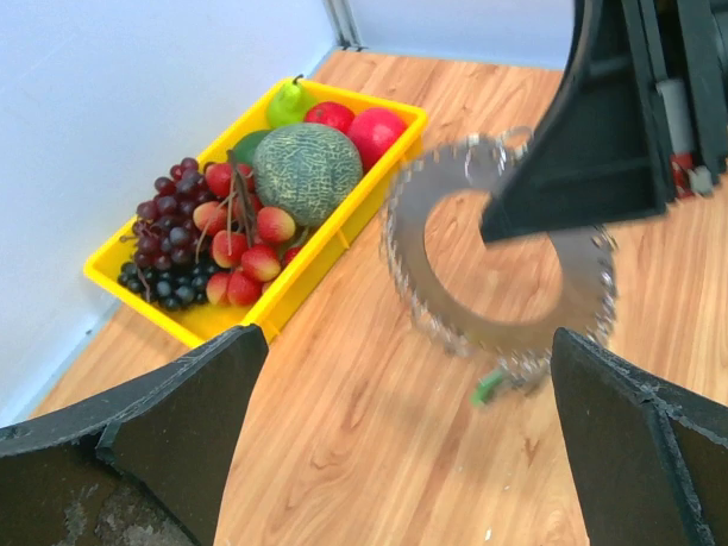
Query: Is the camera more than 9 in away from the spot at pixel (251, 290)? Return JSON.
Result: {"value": true}
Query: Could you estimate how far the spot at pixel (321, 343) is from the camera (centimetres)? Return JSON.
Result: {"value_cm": 53.4}
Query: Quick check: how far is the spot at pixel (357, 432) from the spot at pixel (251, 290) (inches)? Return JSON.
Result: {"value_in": 7.2}
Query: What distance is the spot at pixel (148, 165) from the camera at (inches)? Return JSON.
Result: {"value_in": 26.0}
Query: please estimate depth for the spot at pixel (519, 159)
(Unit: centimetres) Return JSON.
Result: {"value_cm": 22.6}
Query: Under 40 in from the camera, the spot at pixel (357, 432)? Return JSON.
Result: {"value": true}
